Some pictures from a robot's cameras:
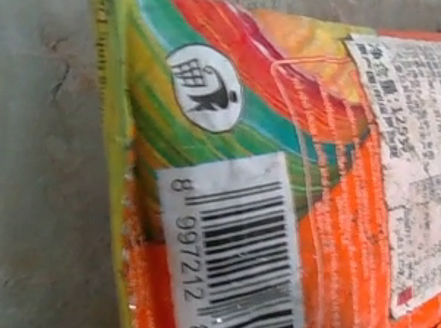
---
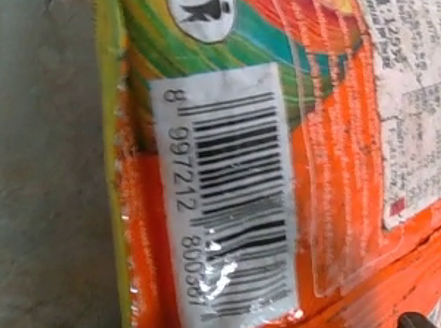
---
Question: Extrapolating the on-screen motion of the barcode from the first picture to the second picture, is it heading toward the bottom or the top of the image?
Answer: the top

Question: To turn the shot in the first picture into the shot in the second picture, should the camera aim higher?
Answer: no

